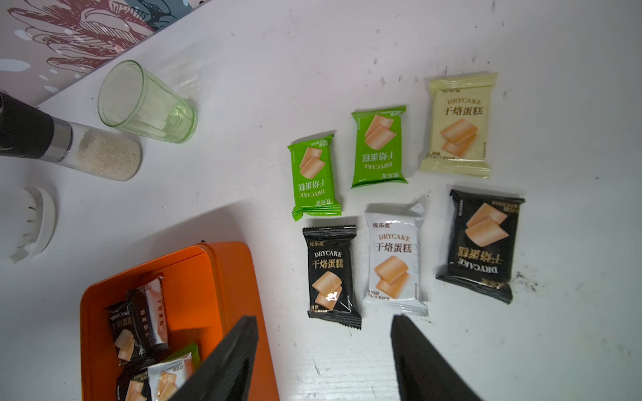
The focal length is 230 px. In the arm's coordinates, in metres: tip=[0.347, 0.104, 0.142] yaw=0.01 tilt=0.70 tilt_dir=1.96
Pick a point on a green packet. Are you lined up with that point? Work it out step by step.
Green packet: at (314, 176)
Going straight down, the gripper lands at: (362, 279)
Offset right in the image ≈ -0.045 m
Offset up in the image ≈ 0.095 m
Image right, in the arm's axes = (cos(yaw), sin(yaw)) = (cos(0.01), sin(0.01)) = (1.000, 0.010)
Image up, in the arm's axes = (-sin(yaw), cos(yaw)) = (-0.010, 1.000)
Move = offset right × image right + offset up × image up = -0.045 × (1.000, 0.010) + 0.095 × (-0.010, 1.000) = (-0.046, 0.095) m
Goal = tip + move = (0.347, 0.104) + (-0.046, 0.095) = (0.301, 0.199) m
Distance to move = √((-0.046)² + 0.095²) = 0.106 m
Lined up (within 0.02 m)? 0.106 ≥ 0.02, so no
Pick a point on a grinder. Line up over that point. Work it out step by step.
Grinder: at (69, 146)
Going straight down, the gripper lands at: (362, 279)
Offset right in the image ≈ -0.330 m
Offset up in the image ≈ 0.133 m
Image right, in the arm's axes = (cos(yaw), sin(yaw)) = (cos(0.01), sin(0.01)) = (1.000, 0.010)
Image up, in the arm's axes = (-sin(yaw), cos(yaw)) = (-0.010, 1.000)
Move = offset right × image right + offset up × image up = -0.330 × (1.000, 0.010) + 0.133 × (-0.010, 1.000) = (-0.331, 0.130) m
Goal = tip + move = (0.347, 0.104) + (-0.331, 0.130) = (0.016, 0.234) m
Distance to move = √((-0.331)² + 0.130²) = 0.356 m
Lined up to begin with (within 0.02 m)? 0.356 ≥ 0.02, so no
